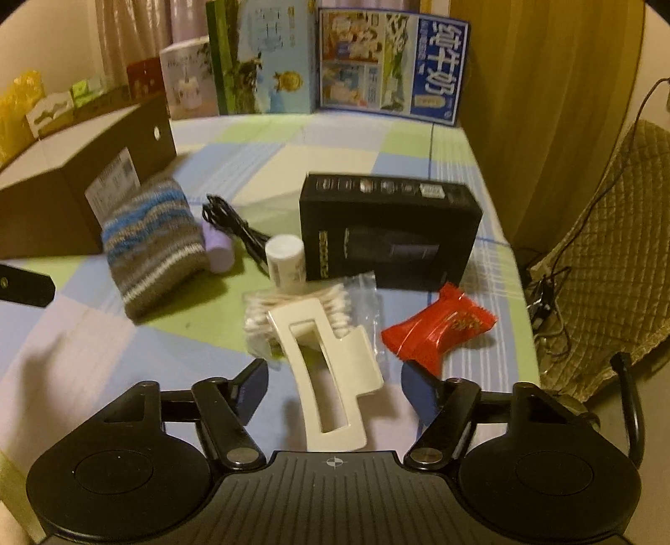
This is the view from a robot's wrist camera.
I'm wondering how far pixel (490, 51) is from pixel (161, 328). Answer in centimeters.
approximately 72.6 centimeters
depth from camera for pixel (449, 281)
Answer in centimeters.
approximately 23.6 centimeters
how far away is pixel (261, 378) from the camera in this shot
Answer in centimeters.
approximately 11.6 centimeters
